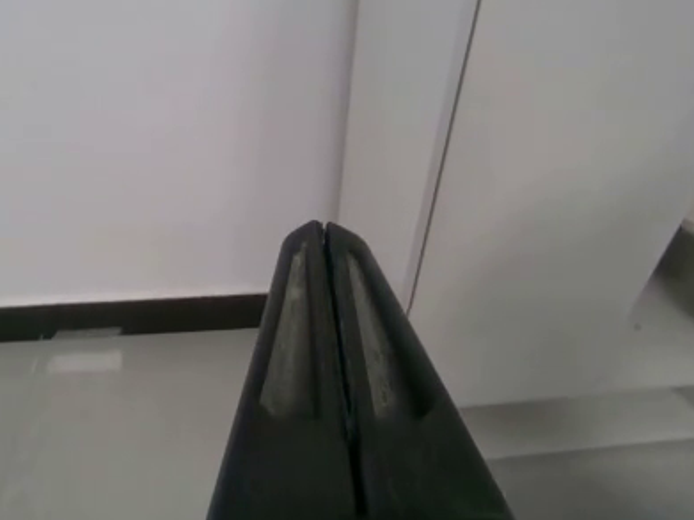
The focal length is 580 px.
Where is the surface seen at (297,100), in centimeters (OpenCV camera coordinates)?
(-5.1, -16.1, 58.6)

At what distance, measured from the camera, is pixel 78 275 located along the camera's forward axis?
2.183ft

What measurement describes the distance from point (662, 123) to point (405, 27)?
18.6 cm

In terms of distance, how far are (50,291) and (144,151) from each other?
23.0 cm

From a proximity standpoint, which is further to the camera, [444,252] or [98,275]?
[98,275]

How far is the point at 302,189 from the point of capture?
656 millimetres

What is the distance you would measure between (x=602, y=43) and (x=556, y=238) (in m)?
0.146

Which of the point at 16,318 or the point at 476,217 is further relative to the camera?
the point at 16,318

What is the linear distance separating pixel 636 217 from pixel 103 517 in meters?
0.546

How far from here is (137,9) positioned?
49.8 cm

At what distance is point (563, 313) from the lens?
1.723 ft

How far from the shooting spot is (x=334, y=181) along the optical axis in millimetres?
656

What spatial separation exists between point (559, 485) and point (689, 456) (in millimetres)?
169

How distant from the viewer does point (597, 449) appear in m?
0.695

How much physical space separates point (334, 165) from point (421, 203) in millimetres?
263

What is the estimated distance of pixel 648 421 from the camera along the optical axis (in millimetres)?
721

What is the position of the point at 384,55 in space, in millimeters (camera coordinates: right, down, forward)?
(28, -162, 469)

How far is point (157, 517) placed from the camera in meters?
0.552

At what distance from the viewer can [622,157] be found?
16.88 inches

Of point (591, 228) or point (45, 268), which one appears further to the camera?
point (45, 268)

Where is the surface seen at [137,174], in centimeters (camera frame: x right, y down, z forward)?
(-22.3, -9.1, 59.7)
